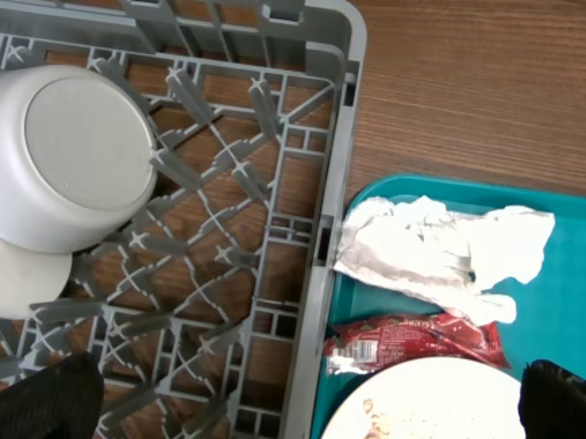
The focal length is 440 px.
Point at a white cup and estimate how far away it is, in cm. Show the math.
Position in the image: (46, 128)
Endpoints: (34, 67), (65, 251)
Apparent size = sqrt((65 - 34)**2 + (251 - 67)**2) = 187 px
True size ~ 10.8 cm
Distance = focal length * true size / apparent size = 440 * 10.8 / 187 = 25.4 cm
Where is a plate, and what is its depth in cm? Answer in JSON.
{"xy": [430, 415], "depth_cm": 31.6}
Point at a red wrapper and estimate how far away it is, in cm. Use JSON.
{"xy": [380, 342], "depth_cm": 31.7}
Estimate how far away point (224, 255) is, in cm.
33.2
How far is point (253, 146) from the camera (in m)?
0.345
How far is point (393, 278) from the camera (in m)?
0.300
